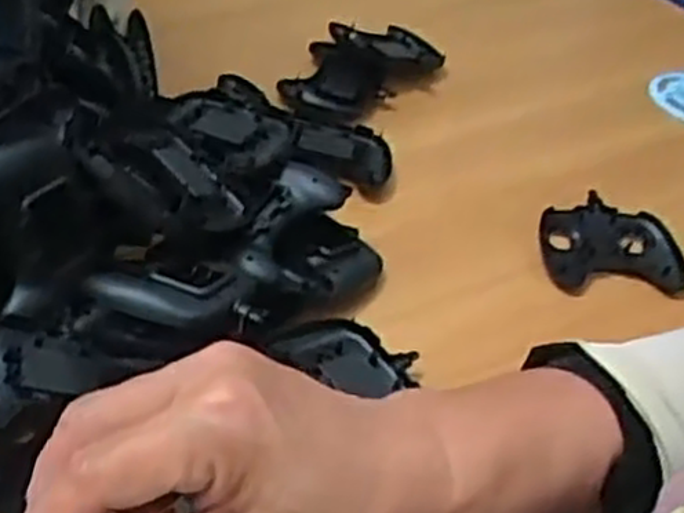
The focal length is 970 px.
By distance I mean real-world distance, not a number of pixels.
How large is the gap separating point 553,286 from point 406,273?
0.127 m

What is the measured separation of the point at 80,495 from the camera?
0.259 metres

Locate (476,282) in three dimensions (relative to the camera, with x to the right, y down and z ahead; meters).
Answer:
(0.112, 0.022, 0.848)

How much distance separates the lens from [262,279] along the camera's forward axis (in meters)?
0.715

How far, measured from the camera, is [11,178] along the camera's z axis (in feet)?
1.963

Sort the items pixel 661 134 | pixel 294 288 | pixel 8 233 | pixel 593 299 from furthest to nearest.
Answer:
pixel 661 134, pixel 593 299, pixel 294 288, pixel 8 233

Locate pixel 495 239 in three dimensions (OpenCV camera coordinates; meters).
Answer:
(0.138, -0.015, 0.911)

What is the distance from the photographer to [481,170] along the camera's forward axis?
0.985 m

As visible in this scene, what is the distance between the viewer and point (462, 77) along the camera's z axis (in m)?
1.072

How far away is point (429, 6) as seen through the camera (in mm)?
1163

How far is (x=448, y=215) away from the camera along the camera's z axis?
3.007 ft

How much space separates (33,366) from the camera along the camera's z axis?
585 millimetres

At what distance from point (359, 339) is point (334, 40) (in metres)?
0.431

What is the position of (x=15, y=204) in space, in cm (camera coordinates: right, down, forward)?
(-20.7, -3.3, 60.1)

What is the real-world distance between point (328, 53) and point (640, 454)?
779 mm

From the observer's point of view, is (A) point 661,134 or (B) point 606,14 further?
(B) point 606,14

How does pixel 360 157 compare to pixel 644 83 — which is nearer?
pixel 360 157

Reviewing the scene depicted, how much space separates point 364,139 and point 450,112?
129 millimetres

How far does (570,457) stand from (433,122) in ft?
2.369

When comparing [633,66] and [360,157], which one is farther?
[633,66]

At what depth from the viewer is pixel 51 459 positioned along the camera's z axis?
0.273 metres

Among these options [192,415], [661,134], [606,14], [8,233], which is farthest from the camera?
[606,14]

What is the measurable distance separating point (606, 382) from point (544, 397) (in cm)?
2.7
